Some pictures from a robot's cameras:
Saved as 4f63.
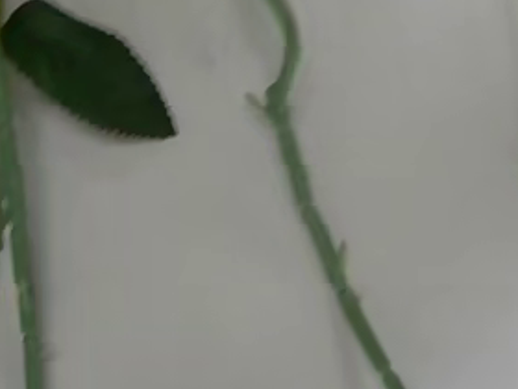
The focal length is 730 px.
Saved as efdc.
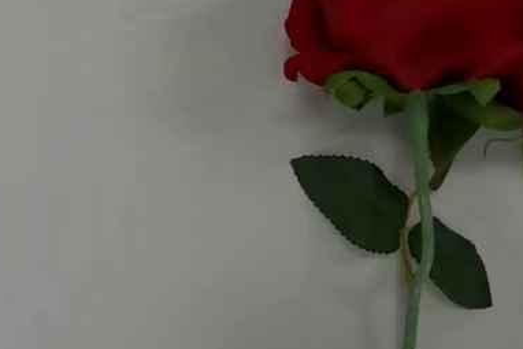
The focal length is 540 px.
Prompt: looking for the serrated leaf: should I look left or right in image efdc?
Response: Right.

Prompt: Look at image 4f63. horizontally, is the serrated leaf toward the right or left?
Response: Left.

